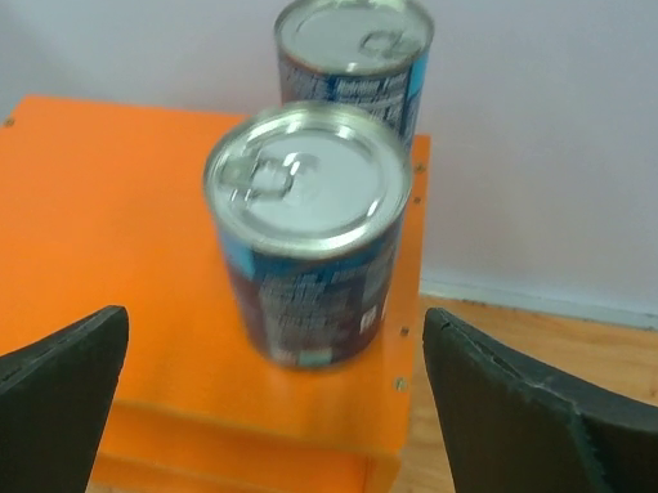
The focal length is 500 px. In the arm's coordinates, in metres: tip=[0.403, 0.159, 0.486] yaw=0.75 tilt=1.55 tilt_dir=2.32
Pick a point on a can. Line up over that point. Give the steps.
Can: at (308, 182)
Going straight down, the gripper lands at: (294, 455)
Offset right in the image: about 0.011 m
Offset up in the image: about 0.073 m
Image right, in the arm's axes = (cos(yaw), sin(yaw)) = (cos(0.75), sin(0.75)) = (0.732, 0.682)
Image up, in the arm's axes = (-sin(yaw), cos(yaw)) = (-0.682, 0.732)
Move = offset right * image right + offset up * image up = 0.011 * (0.732, 0.682) + 0.073 * (-0.682, 0.732) = (-0.042, 0.061) m
Target = tip + move = (0.403, 0.159) + (-0.042, 0.061) = (0.361, 0.220) m
Distance to move = sqrt((-0.042)^2 + 0.061^2) = 0.074 m
Already lined up (within 0.02 m)? 0.074 >= 0.02, so no
